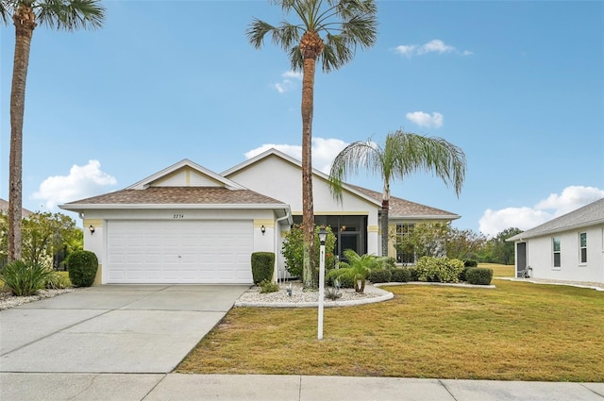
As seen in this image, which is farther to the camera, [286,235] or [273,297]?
[286,235]

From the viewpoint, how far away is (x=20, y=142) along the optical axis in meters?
14.2

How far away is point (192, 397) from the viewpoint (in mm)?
4973

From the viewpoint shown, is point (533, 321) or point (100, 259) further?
point (100, 259)

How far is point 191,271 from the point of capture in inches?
633

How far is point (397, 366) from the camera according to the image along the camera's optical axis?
6281 mm

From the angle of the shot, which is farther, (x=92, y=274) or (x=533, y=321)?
(x=92, y=274)

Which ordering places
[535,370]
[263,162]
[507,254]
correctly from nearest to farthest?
[535,370] → [263,162] → [507,254]

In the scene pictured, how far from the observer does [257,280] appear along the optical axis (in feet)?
50.5

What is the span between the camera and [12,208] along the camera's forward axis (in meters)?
13.9

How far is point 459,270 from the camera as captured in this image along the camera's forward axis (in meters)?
18.0

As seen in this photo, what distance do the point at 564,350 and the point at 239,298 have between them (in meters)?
7.57

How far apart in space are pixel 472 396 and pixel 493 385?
602 millimetres

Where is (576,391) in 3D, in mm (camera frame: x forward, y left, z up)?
(5453, -3219, -2238)

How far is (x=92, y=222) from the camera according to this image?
1603 centimetres

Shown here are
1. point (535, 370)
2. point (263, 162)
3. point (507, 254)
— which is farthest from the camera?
point (507, 254)

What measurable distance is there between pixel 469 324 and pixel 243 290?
710cm

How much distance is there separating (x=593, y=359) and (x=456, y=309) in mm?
4375

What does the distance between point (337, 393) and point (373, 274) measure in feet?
40.3

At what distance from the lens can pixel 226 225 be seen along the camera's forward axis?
16234mm

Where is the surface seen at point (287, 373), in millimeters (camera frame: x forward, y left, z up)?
(5898, 186, -2194)

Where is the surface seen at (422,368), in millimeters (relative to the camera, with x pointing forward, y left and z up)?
(6254, -1620, -2262)

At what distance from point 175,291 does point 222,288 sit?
1532 millimetres
